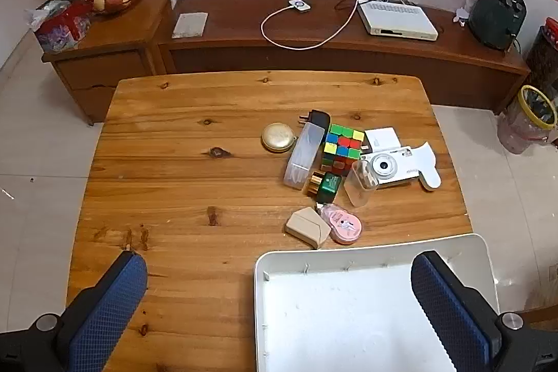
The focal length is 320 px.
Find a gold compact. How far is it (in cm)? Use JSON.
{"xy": [276, 138], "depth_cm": 49.0}
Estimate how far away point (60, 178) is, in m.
1.15
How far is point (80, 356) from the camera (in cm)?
6.0
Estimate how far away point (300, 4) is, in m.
1.18
